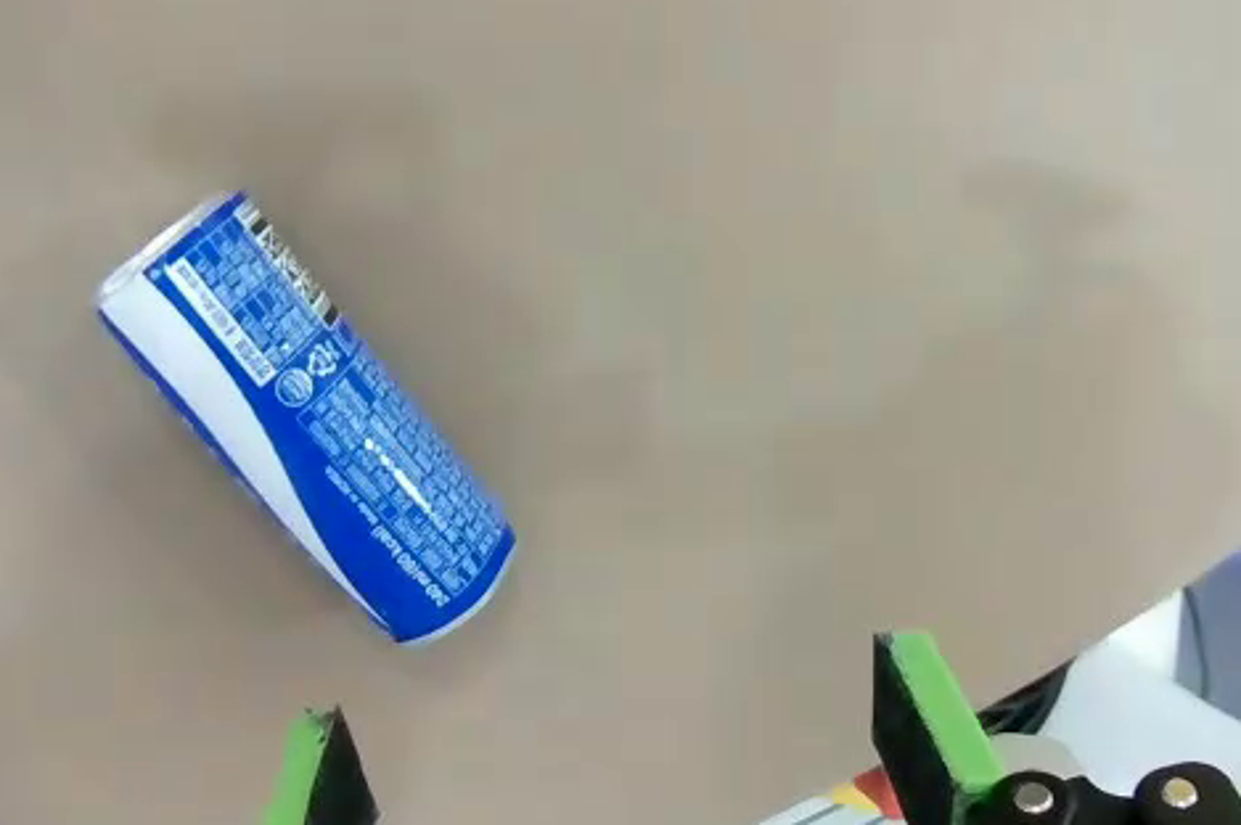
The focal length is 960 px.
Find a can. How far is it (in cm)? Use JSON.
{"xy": [213, 308], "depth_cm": 22.9}
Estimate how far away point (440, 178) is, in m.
0.288
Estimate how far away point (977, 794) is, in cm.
9.1
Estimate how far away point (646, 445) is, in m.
0.335
